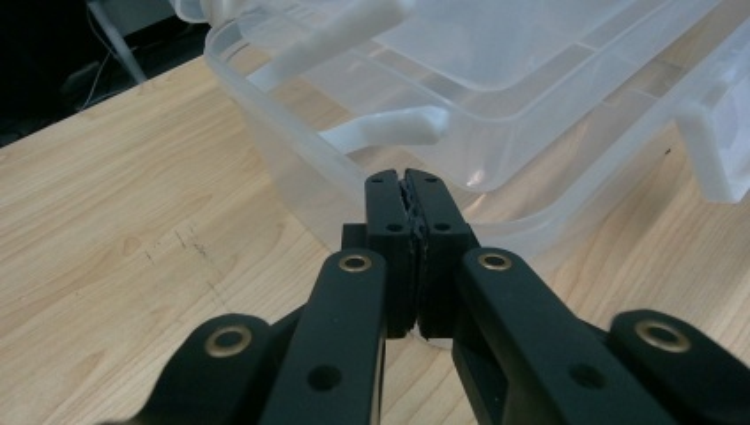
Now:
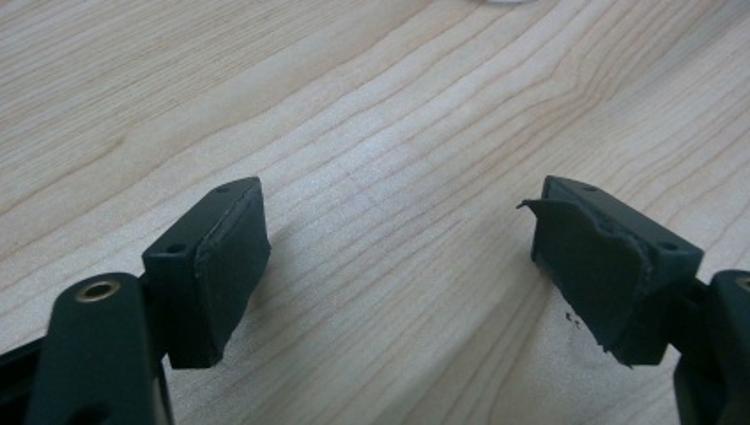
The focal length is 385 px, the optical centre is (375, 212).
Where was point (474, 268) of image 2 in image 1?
out of view
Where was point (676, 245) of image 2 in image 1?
on the gripper
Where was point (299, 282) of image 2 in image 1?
out of view
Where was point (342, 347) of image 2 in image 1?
out of view
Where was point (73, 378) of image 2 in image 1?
on the gripper
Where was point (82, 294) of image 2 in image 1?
on the gripper
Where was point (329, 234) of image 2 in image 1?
out of view
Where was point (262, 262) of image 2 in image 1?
on the gripper
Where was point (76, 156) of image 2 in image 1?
out of view
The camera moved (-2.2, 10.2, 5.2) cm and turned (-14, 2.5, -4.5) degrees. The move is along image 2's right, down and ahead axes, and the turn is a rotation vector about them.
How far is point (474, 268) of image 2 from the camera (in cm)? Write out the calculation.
Match in image 1: out of view, so can't triangulate
Depth ≈ 11.0 cm
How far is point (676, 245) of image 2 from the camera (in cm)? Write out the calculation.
Match in image 1: it moves with the camera, so can't triangulate
Depth ≈ 6.6 cm
